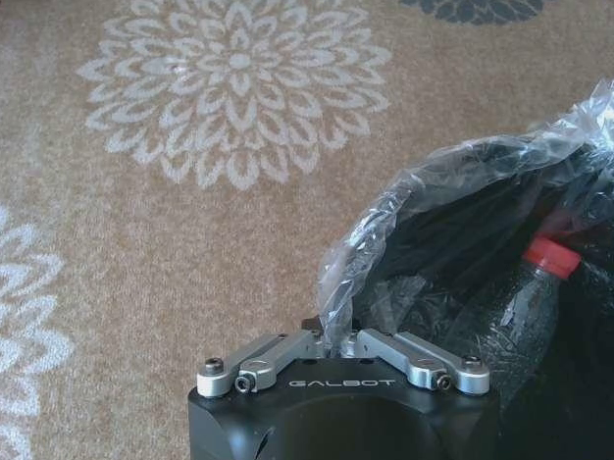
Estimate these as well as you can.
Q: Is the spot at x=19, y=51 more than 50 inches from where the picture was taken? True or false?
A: False
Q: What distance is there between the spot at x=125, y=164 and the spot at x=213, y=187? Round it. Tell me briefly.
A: Roughly 5 inches in a straight line.
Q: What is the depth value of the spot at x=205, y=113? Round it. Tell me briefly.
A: 21 inches.
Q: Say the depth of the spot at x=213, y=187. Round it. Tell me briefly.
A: Estimated at 19 inches.
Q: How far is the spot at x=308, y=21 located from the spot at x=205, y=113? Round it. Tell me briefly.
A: About 9 inches apart.
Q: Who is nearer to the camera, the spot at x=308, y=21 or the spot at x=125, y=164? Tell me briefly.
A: The spot at x=125, y=164, I think.
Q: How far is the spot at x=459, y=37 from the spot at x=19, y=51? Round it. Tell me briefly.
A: About 26 inches, straight-line.
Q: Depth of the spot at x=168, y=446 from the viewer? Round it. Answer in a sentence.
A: Its depth is about 14 inches.
